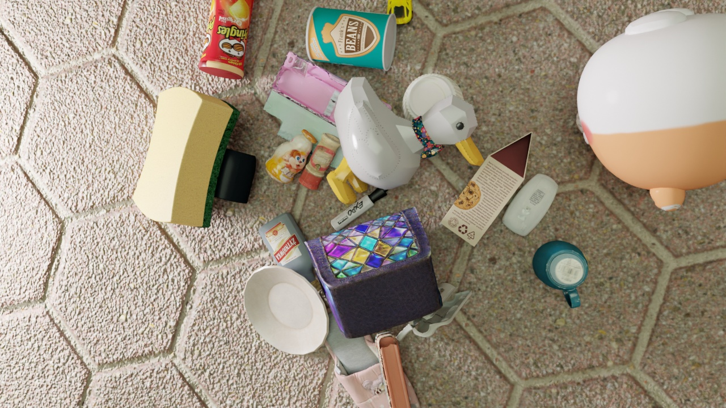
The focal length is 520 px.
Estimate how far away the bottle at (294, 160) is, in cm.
99.2
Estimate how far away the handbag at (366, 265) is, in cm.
89.2
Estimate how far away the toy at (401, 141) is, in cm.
88.6
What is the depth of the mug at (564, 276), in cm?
87.0
